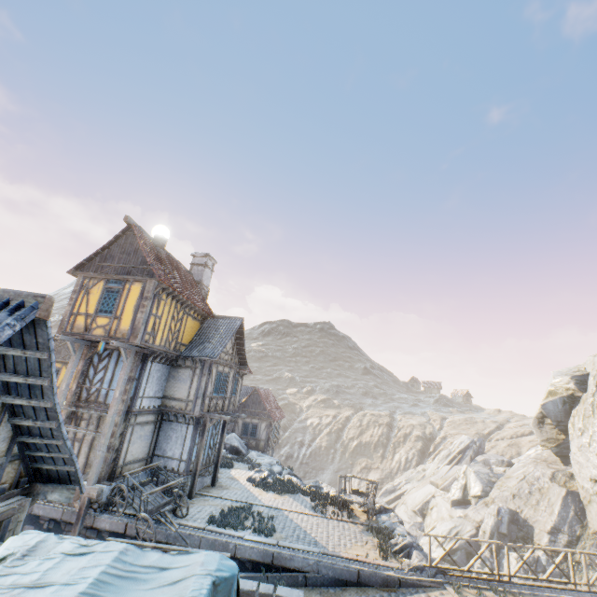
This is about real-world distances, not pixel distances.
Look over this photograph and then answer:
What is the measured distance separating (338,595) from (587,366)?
110ft

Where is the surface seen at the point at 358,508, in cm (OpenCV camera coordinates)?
(341, 1192, 1692)

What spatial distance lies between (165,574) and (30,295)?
168 inches

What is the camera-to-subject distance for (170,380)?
16875 mm

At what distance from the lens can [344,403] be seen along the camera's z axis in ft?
255

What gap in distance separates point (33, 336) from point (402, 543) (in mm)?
15295

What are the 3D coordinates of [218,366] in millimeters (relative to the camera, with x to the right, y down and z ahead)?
(-4776, 4050, 17875)

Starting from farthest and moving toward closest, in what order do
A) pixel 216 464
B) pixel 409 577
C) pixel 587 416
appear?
pixel 587 416
pixel 216 464
pixel 409 577

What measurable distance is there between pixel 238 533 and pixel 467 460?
3815 centimetres

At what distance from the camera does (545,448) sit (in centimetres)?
3234

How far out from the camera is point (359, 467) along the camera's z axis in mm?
50781

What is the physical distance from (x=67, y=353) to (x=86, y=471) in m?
14.0

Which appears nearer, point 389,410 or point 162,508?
point 162,508

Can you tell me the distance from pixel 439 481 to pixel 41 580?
46277 millimetres

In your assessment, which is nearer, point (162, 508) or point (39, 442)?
point (39, 442)

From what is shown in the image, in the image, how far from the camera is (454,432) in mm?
58500

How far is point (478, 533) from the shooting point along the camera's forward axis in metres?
28.5

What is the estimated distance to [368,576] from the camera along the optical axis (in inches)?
419

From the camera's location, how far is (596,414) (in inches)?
944

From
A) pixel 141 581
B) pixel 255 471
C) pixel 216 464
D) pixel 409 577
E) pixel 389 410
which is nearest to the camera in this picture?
pixel 141 581

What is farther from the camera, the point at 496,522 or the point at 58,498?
the point at 496,522

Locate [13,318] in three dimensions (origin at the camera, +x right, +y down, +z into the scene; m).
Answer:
(-3.51, 0.25, 3.68)

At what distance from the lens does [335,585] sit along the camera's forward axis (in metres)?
10.7
